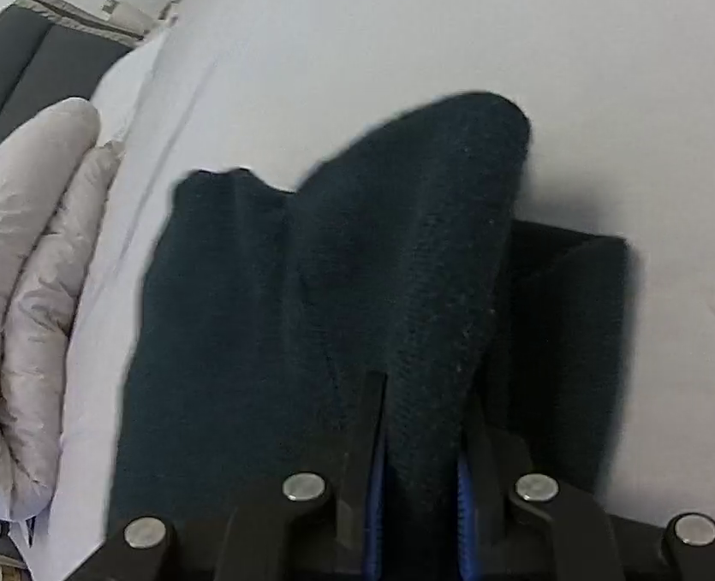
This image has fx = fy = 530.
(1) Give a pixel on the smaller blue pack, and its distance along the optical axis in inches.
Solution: Not in frame
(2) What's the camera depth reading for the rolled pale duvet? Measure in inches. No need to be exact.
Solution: 33 in
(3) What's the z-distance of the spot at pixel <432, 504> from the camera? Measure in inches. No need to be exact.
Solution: 4 in
